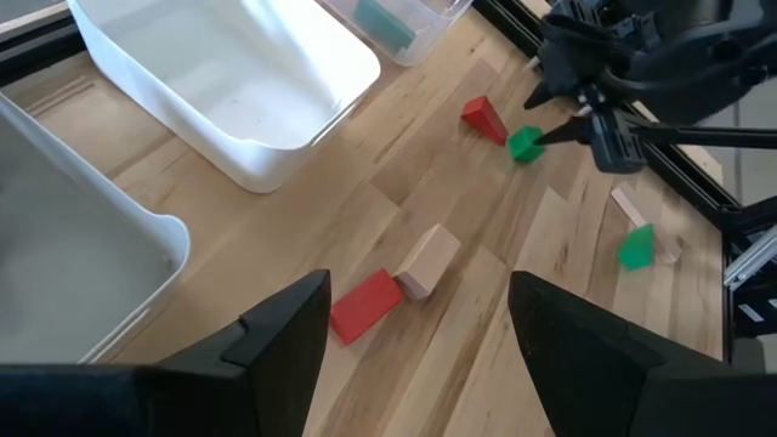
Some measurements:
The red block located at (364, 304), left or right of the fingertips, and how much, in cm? 3.1 centimeters left
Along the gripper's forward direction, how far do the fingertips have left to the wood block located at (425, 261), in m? approximately 0.203 meters
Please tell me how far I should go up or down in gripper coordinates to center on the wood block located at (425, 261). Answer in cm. 8.8 centimeters down
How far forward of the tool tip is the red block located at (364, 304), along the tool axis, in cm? approximately 17.2 centimeters
